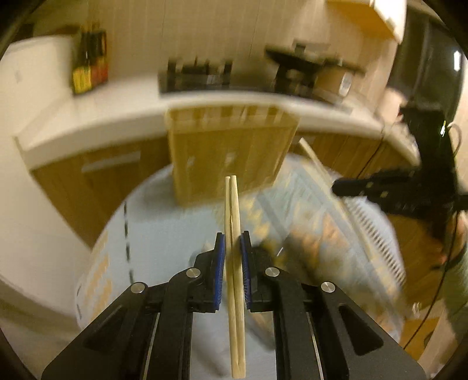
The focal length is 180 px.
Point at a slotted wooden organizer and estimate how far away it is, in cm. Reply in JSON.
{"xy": [215, 143], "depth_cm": 21.0}
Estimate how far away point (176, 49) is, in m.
0.589
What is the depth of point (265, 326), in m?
0.182
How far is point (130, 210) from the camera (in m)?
0.269
